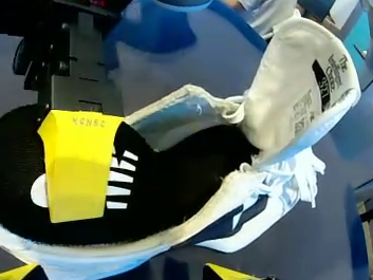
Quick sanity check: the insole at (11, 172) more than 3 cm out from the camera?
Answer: yes
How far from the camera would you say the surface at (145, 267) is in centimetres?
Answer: 15.9
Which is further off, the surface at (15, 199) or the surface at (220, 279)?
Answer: surface at (220, 279)
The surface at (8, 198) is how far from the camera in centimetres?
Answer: 5.4
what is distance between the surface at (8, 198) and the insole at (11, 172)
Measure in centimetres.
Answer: 0.9
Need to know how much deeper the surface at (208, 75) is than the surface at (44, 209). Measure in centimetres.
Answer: 25.5
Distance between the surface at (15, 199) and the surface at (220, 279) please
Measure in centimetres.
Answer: 8.8
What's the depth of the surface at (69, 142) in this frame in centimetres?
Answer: 6.2
